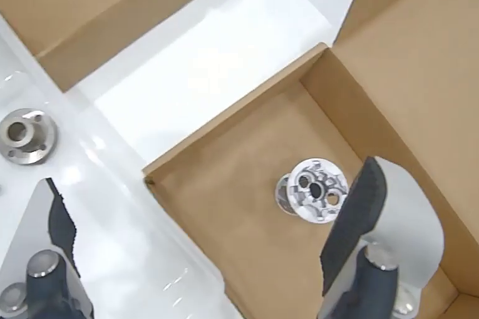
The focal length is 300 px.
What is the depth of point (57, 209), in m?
0.099
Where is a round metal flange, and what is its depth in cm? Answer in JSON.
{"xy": [25, 133], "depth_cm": 28.5}
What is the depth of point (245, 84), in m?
0.332
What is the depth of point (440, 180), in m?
0.271
